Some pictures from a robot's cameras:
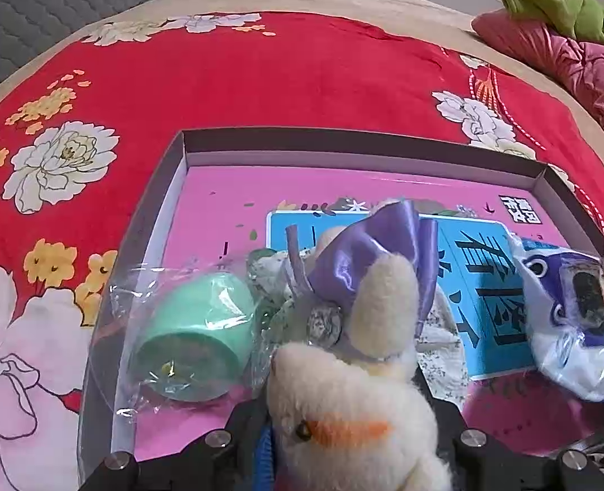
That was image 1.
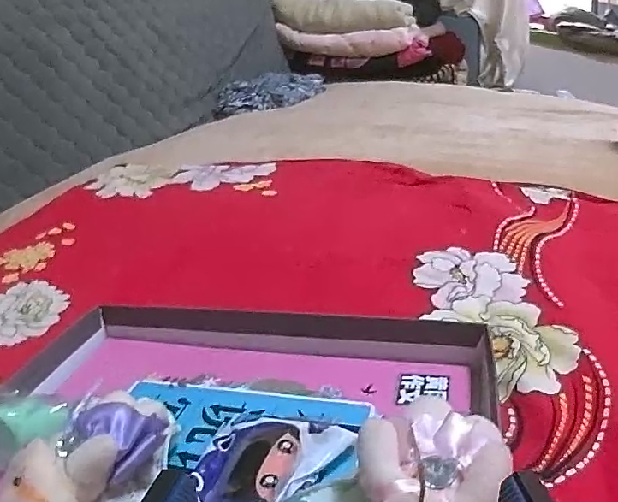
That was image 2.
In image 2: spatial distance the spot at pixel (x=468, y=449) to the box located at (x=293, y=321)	187 millimeters
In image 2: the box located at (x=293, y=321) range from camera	360 millimeters
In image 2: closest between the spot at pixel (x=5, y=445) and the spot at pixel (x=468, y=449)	The spot at pixel (x=468, y=449)
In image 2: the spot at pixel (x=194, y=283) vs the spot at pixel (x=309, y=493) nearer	The spot at pixel (x=309, y=493)
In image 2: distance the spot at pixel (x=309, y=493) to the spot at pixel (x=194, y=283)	287 millimeters
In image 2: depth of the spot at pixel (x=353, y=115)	1205 millimeters
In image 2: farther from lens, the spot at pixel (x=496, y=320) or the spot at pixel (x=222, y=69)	The spot at pixel (x=222, y=69)
